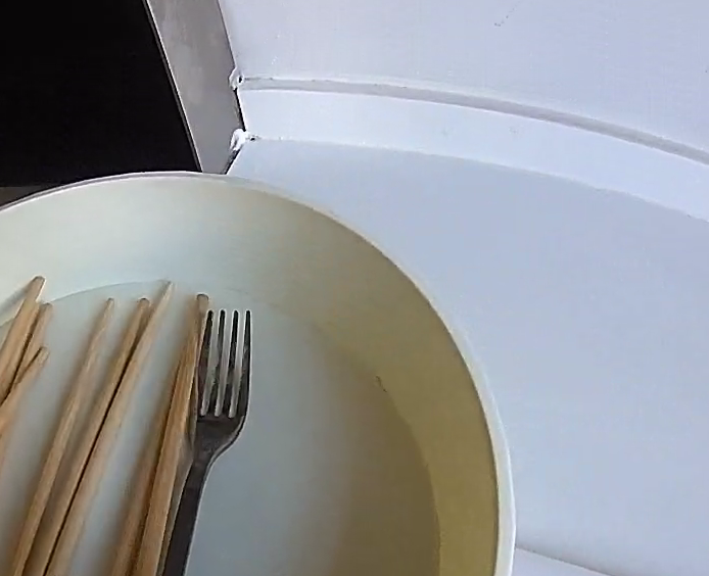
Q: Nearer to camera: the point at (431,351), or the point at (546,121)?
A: point at (431,351)
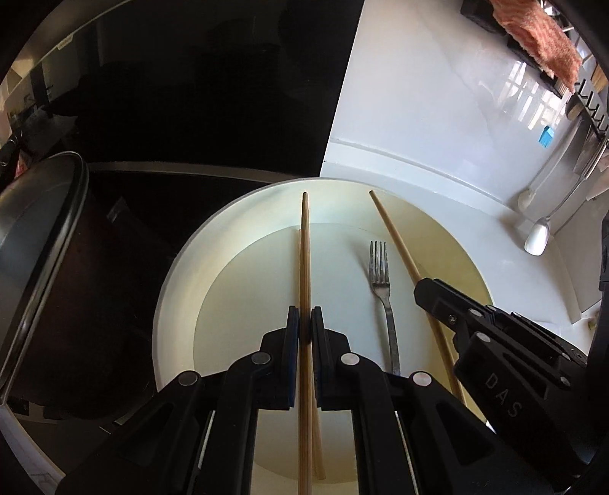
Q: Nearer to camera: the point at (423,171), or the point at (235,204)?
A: point at (235,204)
